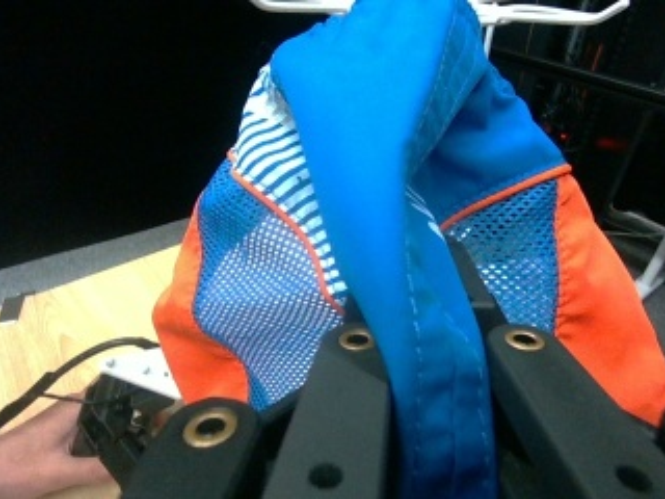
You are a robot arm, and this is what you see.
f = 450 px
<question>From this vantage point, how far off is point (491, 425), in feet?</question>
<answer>about 0.2 feet</answer>
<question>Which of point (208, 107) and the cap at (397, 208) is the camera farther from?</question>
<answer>point (208, 107)</answer>
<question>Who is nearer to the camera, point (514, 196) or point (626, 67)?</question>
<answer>point (514, 196)</answer>
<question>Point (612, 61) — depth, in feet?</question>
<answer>about 5.1 feet</answer>
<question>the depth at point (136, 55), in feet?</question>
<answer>about 4.6 feet</answer>
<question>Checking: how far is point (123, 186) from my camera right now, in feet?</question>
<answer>about 5.2 feet</answer>
